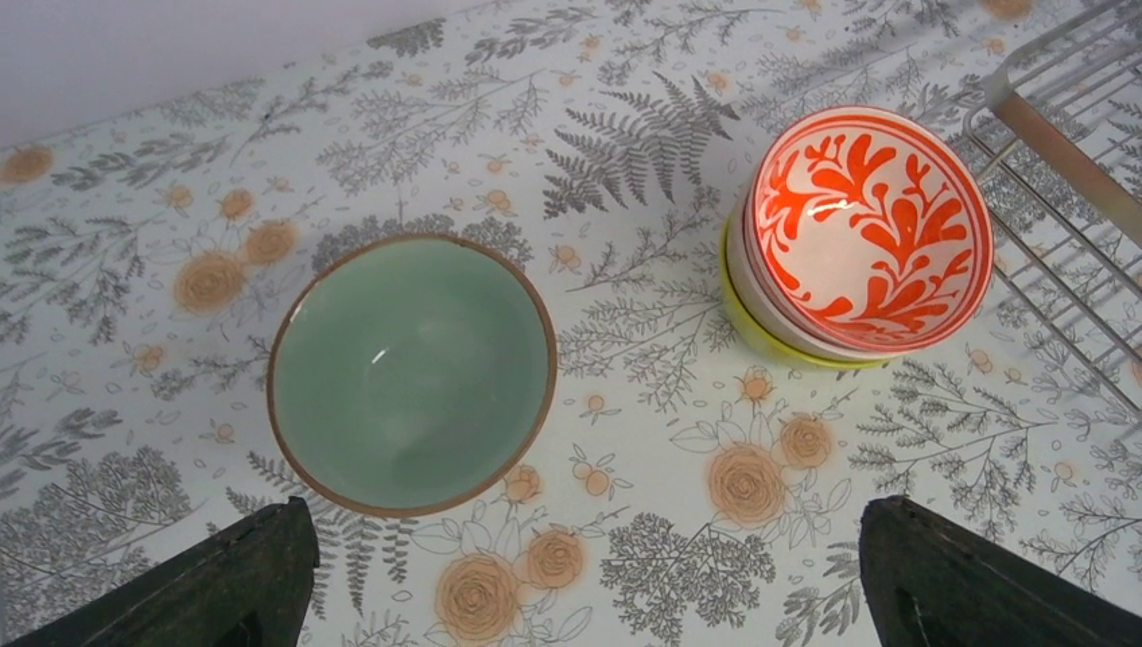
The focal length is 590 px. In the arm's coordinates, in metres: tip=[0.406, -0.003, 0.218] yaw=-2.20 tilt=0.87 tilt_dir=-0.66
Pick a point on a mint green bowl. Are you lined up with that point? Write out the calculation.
Mint green bowl: pixel (410, 387)
Where the gripper would land if it went straight down: (571, 571)
Offset right in the image ≈ -0.077 m
Offset up in the image ≈ 0.079 m
Image right, in the arm's axes = (cos(yaw), sin(yaw)) = (cos(-2.20), sin(-2.20)) = (-0.589, -0.808)
Image up, in the arm's axes = (-sin(yaw), cos(yaw)) = (0.808, -0.589)
Move = offset right · image right + offset up · image up = -0.077 · (-0.589, -0.808) + 0.079 · (0.808, -0.589) = (0.109, 0.016) m
Target = tip + move = (0.406, -0.003) + (0.109, 0.016) = (0.515, 0.013) m
Distance to move = √(0.109² + 0.016²) = 0.110 m
Lined up (within 0.02 m)? 0.110 ≥ 0.02, so no
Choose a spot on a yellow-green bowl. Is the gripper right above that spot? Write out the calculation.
Yellow-green bowl: pixel (758, 340)
Where the gripper would land if it went straight down: (571, 571)
Offset right in the image ≈ 0.096 m
Offset up in the image ≈ 0.107 m
Image right, in the arm's axes = (cos(yaw), sin(yaw)) = (cos(-2.20), sin(-2.20)) = (-0.589, -0.808)
Image up, in the arm's axes = (-sin(yaw), cos(yaw)) = (0.808, -0.589)
Move = offset right · image right + offset up · image up = 0.096 · (-0.589, -0.808) + 0.107 · (0.808, -0.589) = (0.030, -0.141) m
Target = tip + move = (0.406, -0.003) + (0.030, -0.141) = (0.436, -0.144) m
Distance to move = √(0.030² + (-0.141)²) = 0.144 m
Lined up (within 0.02 m)? 0.144 ≥ 0.02, so no
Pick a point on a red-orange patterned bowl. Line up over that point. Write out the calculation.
Red-orange patterned bowl: pixel (870, 209)
Where the gripper would land if it went straight down: (571, 571)
Offset right in the image ≈ 0.155 m
Offset up in the image ≈ 0.170 m
Image right, in the arm's axes = (cos(yaw), sin(yaw)) = (cos(-2.20), sin(-2.20)) = (-0.589, -0.808)
Image up, in the arm's axes = (-sin(yaw), cos(yaw)) = (0.808, -0.589)
Move = offset right · image right + offset up · image up = 0.155 · (-0.589, -0.808) + 0.170 · (0.808, -0.589) = (0.046, -0.225) m
Target = tip + move = (0.406, -0.003) + (0.046, -0.225) = (0.452, -0.228) m
Distance to move = √(0.046² + (-0.225)²) = 0.230 m
Lined up before the move (within 0.02 m)? 0.230 ≥ 0.02, so no
